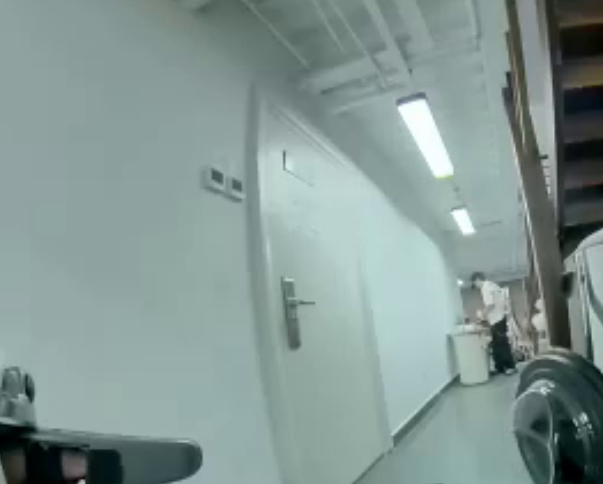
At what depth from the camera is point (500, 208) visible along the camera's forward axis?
3945 millimetres

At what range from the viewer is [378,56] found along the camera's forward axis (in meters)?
2.094

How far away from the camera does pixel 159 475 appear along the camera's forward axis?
16.8 centimetres

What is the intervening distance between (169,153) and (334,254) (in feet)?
4.083

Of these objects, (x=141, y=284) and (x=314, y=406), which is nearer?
(x=141, y=284)

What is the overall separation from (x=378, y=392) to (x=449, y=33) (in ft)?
8.087

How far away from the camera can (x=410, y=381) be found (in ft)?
9.800

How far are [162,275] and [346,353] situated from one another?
1.293 metres

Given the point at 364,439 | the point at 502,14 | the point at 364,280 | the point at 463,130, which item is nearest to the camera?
the point at 502,14

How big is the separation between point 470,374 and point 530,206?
281.6 centimetres

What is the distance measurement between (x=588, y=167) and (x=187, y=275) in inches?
80.02

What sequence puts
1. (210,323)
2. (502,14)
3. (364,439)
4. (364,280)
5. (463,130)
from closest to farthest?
(210,323) < (502,14) < (364,439) < (364,280) < (463,130)

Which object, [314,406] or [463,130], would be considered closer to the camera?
[314,406]

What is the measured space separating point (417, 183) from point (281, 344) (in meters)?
3.038

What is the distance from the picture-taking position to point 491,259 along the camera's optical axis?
13.084ft

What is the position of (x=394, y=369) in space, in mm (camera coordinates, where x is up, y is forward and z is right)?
(-1064, 2722, 736)

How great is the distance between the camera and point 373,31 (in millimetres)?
1984

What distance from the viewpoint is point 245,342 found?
147.6 centimetres

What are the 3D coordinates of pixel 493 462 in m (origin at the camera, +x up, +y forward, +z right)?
(-1.295, 1.561, 1.055)

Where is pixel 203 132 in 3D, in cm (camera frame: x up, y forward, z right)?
(45.6, 156.0, -41.9)

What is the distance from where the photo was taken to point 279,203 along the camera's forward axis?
1.922 metres

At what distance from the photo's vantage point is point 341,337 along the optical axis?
84.03 inches

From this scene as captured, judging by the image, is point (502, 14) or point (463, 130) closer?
point (502, 14)
